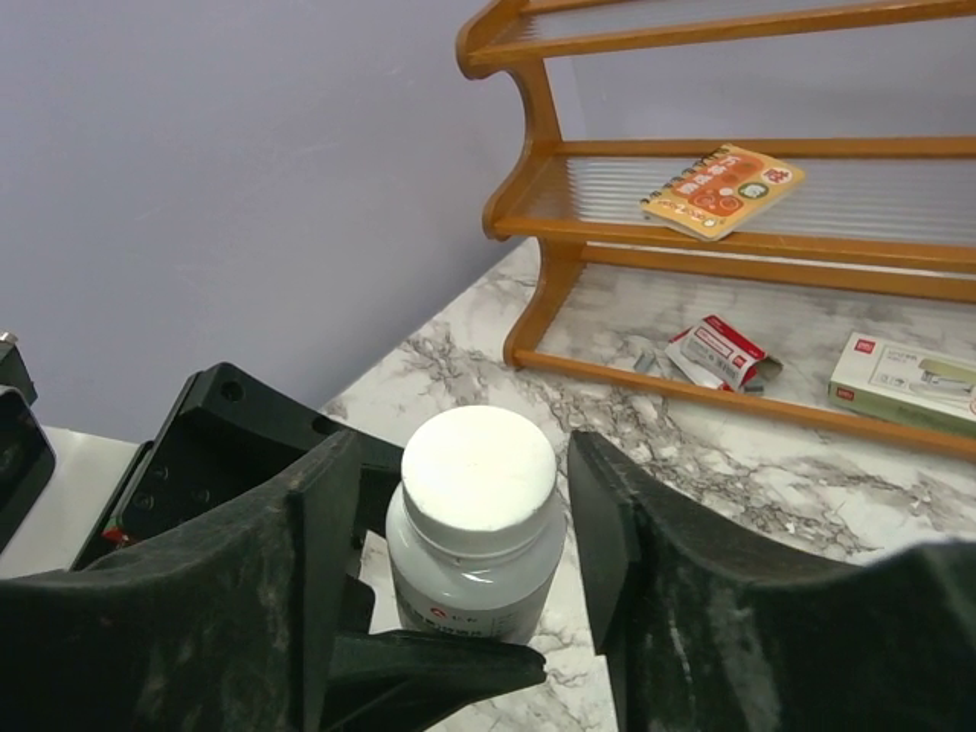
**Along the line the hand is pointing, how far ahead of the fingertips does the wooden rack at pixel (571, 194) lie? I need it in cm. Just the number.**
39.0

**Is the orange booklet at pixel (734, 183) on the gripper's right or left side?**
right

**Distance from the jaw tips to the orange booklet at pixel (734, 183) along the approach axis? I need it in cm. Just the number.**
32.2

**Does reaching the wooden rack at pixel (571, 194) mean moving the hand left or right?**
right

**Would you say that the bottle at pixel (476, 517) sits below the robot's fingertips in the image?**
yes

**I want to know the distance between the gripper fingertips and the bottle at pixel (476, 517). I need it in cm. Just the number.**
2.0

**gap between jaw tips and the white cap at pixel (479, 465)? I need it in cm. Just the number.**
0.7

